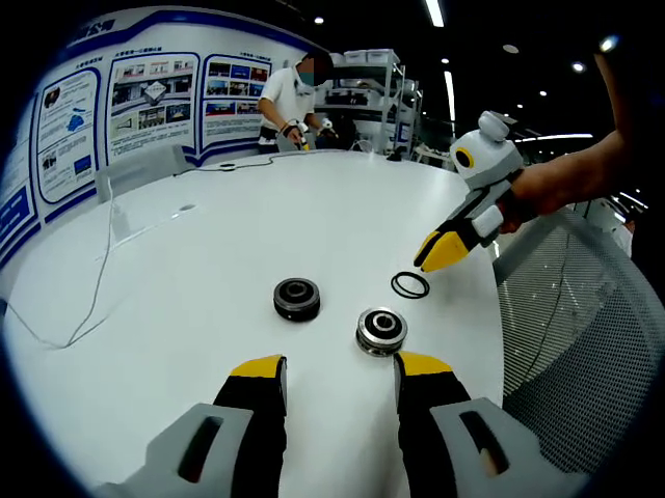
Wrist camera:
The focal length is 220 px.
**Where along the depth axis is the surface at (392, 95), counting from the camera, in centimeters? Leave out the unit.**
242.6

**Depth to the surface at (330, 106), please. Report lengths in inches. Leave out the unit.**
83.3

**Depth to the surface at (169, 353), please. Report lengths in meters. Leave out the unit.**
0.136

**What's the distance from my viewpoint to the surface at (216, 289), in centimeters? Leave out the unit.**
21.2

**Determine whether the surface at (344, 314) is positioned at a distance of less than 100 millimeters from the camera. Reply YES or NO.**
NO.

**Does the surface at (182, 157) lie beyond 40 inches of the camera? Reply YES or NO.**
YES.

